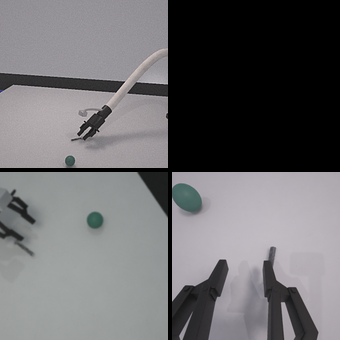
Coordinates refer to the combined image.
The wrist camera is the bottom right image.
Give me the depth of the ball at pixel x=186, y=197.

I'd estimate 141 mm.

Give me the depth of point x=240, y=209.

I'd estimate 171 mm.

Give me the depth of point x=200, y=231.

I'd estimate 162 mm.

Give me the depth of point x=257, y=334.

I'd estimate 115 mm.

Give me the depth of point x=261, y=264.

I'd estimate 140 mm.

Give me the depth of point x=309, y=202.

I'd estimate 168 mm.

